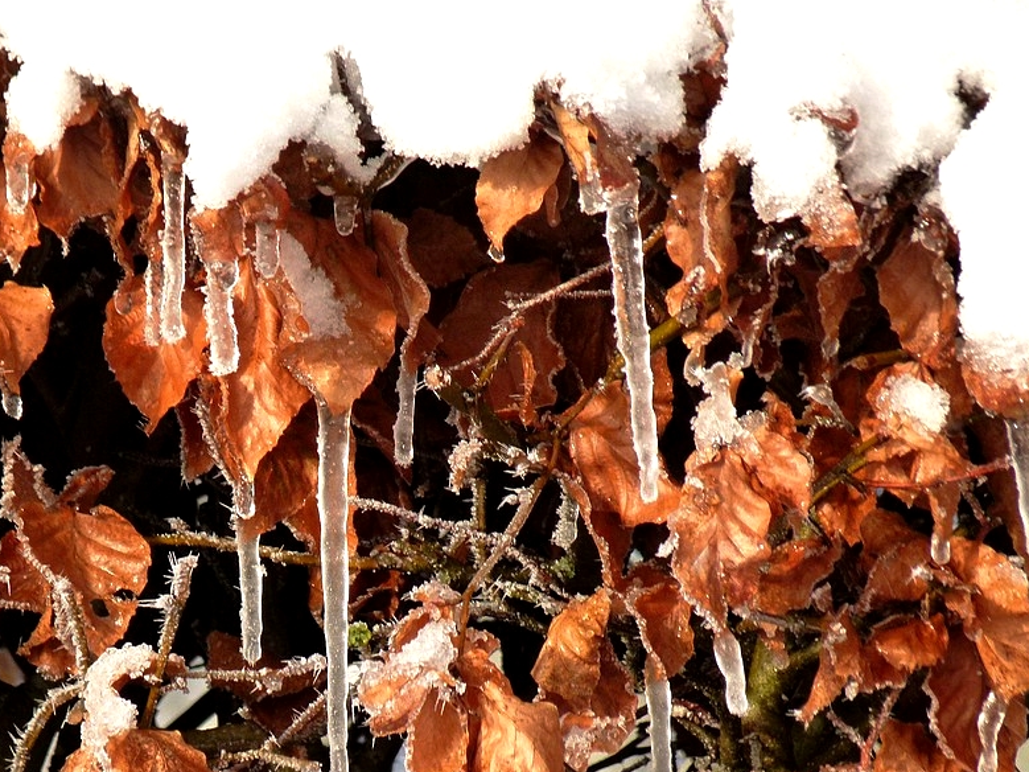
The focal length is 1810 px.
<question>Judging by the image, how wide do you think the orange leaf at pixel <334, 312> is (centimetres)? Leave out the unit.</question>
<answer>3.7</answer>
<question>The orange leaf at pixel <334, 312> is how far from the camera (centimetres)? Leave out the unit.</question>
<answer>61.9</answer>
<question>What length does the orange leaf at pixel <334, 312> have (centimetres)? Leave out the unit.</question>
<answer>6.5</answer>
